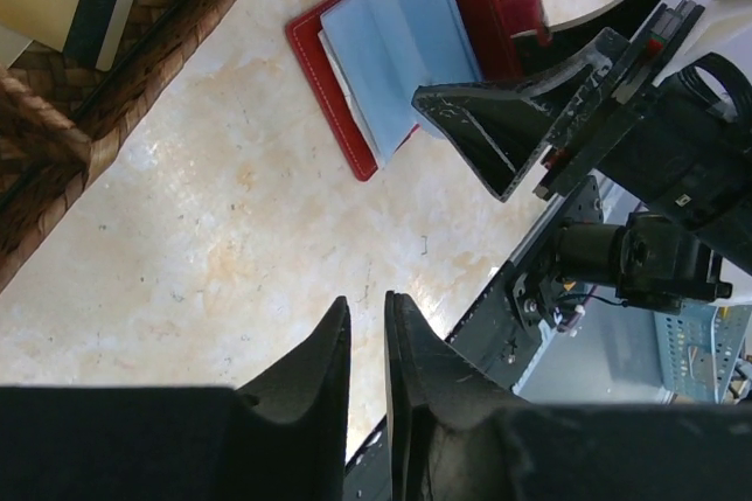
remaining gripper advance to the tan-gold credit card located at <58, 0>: 12.0 centimetres
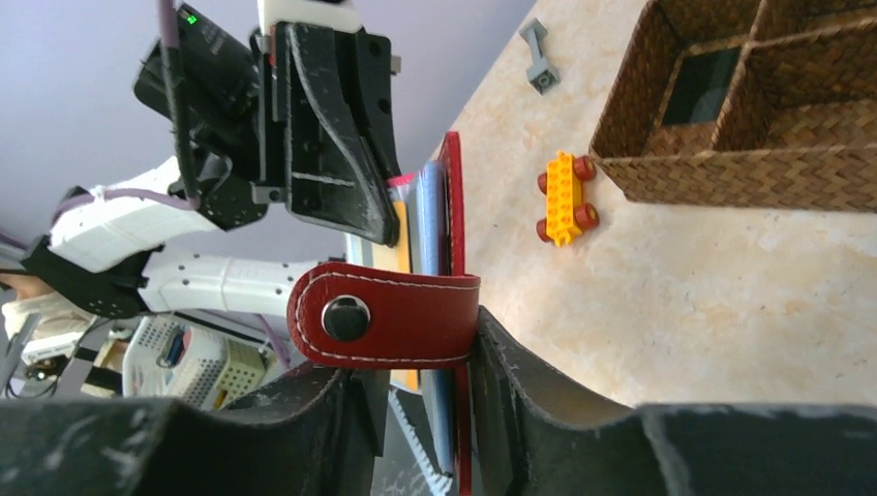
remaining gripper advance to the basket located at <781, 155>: 15.0 centimetres
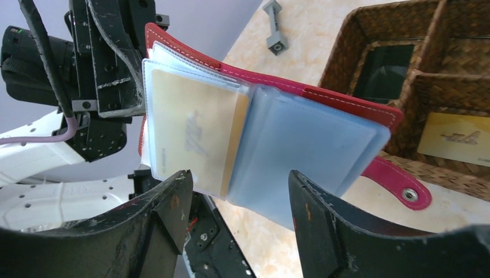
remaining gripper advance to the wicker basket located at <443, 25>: 20.5 centimetres
